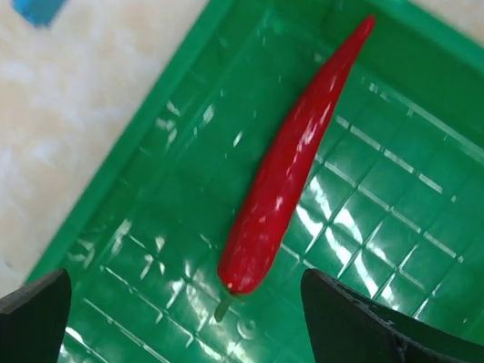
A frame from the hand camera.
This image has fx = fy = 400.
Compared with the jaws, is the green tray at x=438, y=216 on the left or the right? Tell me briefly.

Right for the green tray.

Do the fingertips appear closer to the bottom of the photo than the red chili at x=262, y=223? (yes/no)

Yes.

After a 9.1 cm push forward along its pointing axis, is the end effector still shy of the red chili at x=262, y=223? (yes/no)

no

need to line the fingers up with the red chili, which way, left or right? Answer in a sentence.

That's right.

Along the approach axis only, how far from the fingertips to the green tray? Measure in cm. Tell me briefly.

7.9 cm in the pointing direction.

